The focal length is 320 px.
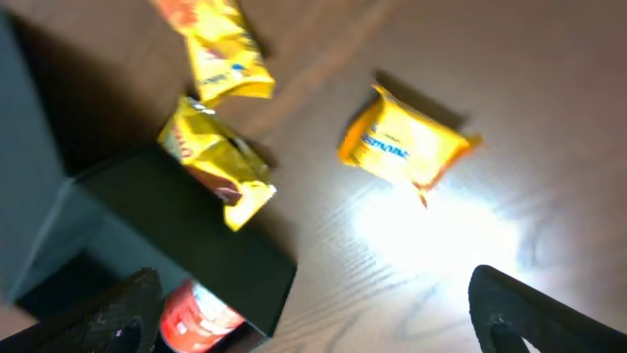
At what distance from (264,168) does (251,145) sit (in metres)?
0.021

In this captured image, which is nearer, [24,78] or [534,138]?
[534,138]

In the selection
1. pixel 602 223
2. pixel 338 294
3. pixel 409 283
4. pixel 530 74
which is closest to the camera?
pixel 530 74

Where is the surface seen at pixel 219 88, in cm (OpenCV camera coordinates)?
(-6.2, -5.9, 21.6)

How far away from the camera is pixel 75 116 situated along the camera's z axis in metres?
0.292

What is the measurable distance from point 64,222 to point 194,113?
0.450 feet

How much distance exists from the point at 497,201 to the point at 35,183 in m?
0.346

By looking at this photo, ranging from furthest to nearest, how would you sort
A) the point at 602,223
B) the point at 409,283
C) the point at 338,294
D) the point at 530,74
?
1. the point at 338,294
2. the point at 409,283
3. the point at 602,223
4. the point at 530,74

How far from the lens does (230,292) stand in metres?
0.239

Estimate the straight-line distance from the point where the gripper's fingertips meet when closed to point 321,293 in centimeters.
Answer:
23.3

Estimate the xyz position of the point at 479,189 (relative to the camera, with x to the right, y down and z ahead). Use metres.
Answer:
(0.125, 0.011, 0.234)

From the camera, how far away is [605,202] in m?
0.218

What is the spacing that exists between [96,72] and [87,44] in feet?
0.071

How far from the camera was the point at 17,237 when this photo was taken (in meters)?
0.267

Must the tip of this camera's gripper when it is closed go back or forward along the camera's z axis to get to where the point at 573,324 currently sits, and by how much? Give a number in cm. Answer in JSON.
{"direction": "back", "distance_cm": 3.4}

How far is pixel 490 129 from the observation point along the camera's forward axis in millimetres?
216

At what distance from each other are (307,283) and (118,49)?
0.264 metres

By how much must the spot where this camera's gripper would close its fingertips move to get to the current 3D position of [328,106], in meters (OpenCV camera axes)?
(0.014, -0.086, 0.140)

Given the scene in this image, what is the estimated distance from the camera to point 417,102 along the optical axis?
0.219 meters

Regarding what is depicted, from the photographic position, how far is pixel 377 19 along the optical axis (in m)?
0.204

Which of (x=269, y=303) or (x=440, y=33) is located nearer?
(x=440, y=33)

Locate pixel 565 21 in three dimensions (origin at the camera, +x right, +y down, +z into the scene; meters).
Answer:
(0.148, -0.089, 0.182)

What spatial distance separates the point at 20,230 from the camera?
262 mm

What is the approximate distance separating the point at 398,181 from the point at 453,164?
0.046 meters

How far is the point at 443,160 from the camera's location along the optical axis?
0.210m

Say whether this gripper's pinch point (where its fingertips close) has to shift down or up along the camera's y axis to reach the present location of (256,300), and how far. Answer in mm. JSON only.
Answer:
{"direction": "down", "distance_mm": 64}
